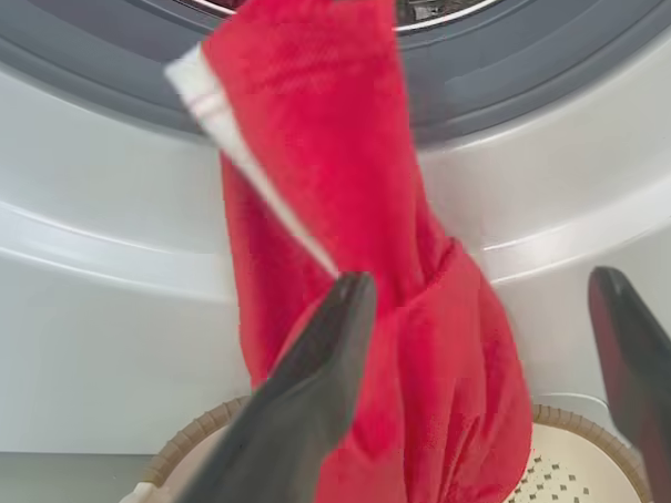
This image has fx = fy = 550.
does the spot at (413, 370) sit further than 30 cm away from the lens no
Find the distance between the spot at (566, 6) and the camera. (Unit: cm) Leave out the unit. 17.4
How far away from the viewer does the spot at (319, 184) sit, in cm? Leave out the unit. 16.2
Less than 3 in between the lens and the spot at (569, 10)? no
